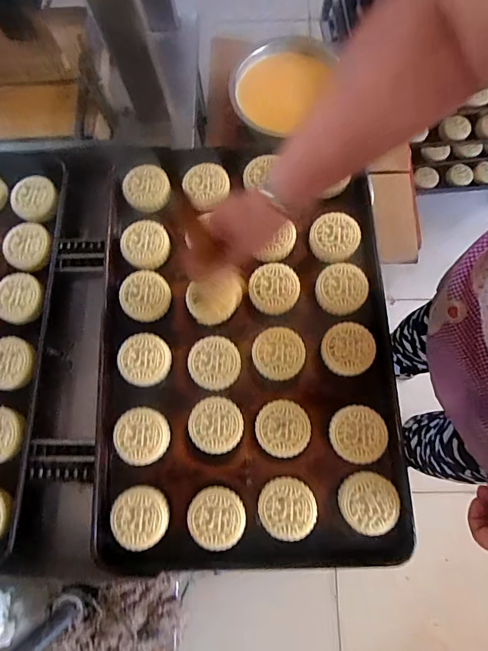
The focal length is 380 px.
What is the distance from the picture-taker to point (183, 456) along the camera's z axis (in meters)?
0.510

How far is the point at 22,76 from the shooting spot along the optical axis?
62.7 cm

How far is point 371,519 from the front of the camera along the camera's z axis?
461mm

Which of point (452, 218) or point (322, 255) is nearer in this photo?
point (322, 255)

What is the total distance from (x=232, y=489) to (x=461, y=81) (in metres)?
0.496

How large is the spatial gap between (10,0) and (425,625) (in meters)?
1.637

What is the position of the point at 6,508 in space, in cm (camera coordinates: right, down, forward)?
(-31.2, 24.0, 49.0)

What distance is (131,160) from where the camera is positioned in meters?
0.611

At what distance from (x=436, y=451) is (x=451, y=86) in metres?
0.716

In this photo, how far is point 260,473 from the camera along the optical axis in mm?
512

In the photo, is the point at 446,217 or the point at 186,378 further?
the point at 446,217

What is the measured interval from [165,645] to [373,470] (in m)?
0.352

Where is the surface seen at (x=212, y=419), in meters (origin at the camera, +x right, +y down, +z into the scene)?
(-0.042, 0.125, 0.502)

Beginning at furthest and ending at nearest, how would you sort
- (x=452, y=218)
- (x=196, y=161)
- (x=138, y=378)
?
(x=452, y=218)
(x=196, y=161)
(x=138, y=378)

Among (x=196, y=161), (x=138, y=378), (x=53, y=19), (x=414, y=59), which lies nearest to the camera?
(x=414, y=59)

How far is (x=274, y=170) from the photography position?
419 millimetres

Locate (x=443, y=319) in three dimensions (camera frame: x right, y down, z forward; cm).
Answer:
(30.6, -0.8, 59.0)

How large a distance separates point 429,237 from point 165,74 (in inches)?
39.86

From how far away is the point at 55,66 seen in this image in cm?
63.5

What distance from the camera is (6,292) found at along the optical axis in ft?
1.848

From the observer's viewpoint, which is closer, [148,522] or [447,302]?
[148,522]

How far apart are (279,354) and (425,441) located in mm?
572

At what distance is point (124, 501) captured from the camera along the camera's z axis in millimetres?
481
